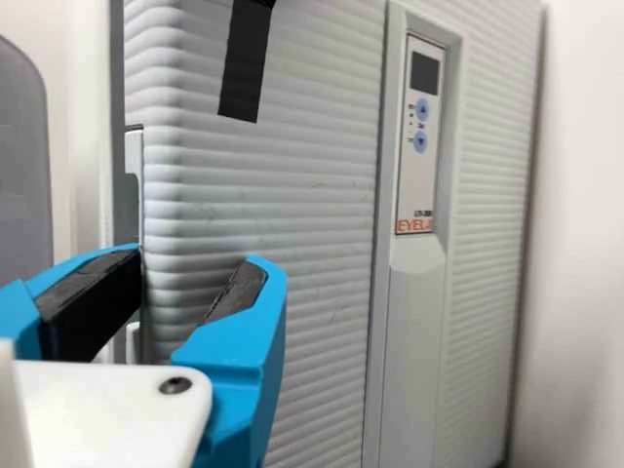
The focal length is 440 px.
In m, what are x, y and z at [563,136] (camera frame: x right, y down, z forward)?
(0.182, -0.069, 0.319)

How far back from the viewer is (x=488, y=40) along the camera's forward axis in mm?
263

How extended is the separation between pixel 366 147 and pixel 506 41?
0.483ft

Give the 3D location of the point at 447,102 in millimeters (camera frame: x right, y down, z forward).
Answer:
(75, -72, 245)

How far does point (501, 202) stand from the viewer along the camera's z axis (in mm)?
295

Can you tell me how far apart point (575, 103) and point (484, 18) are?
0.110m

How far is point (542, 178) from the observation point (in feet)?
1.063

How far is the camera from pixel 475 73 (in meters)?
0.257

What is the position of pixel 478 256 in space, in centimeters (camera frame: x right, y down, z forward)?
(10.7, 1.5, 28.2)

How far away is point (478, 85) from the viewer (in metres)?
0.261

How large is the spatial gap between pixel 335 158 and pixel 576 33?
0.240 metres

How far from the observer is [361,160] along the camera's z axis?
19.6 cm

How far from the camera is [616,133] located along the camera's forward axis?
30.6 cm

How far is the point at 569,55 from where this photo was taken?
31.0cm

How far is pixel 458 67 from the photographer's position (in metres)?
0.243
